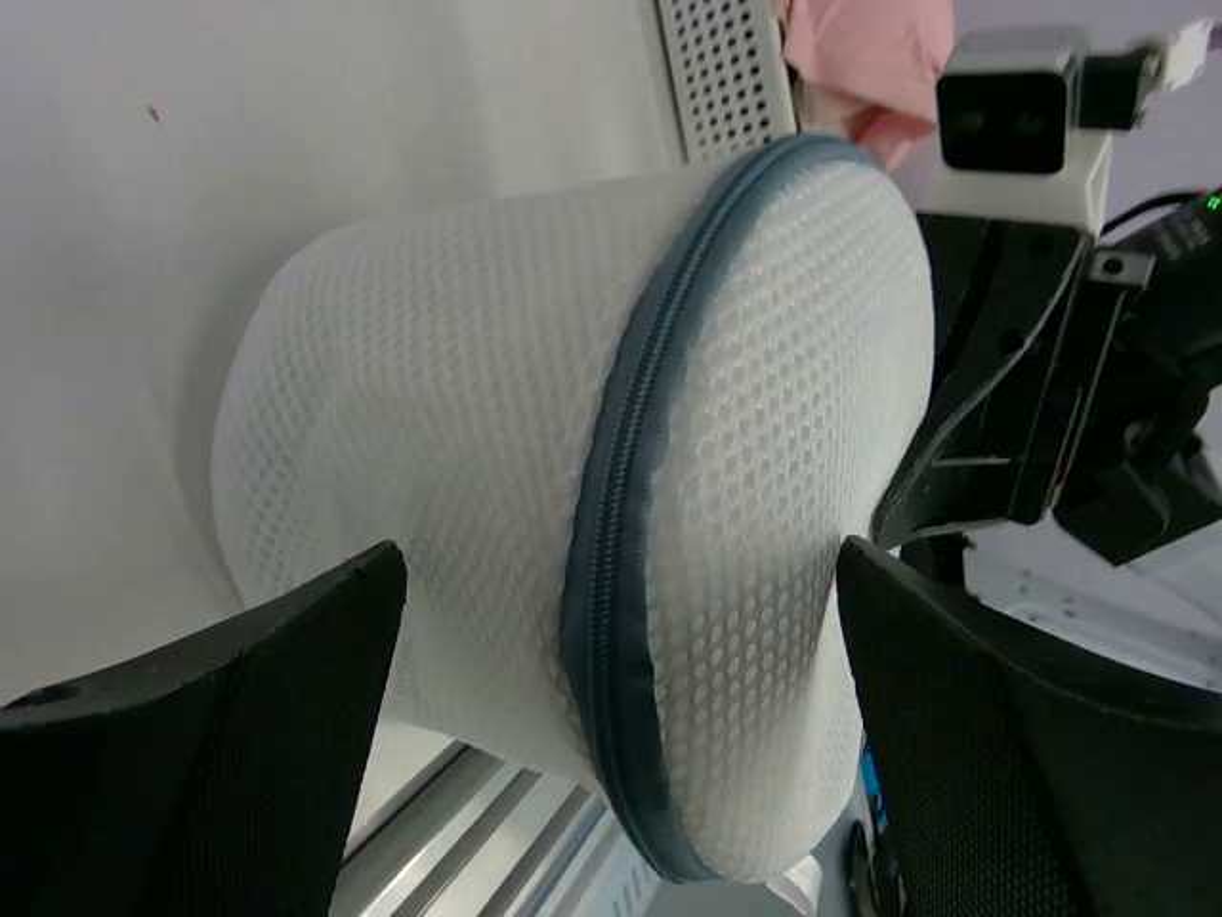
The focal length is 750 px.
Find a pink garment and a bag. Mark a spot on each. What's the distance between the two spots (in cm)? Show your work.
Pink garment: pixel (867, 58), depth ~ 50.1 cm
Bag: pixel (621, 405), depth ~ 11.5 cm
Offset across the image ~ 31.2 cm
Depth offset = 50.1 - 11.5 = 38.6 cm
Total distance = sqrt(offset across the image**2 + depth offset**2) = sqrt(31.2**2 + 38.6**2) = 49.6 cm
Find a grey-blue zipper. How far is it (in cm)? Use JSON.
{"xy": [604, 640], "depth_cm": 11.5}
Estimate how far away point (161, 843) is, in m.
0.071
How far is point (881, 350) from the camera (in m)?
0.159
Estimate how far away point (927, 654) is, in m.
0.102
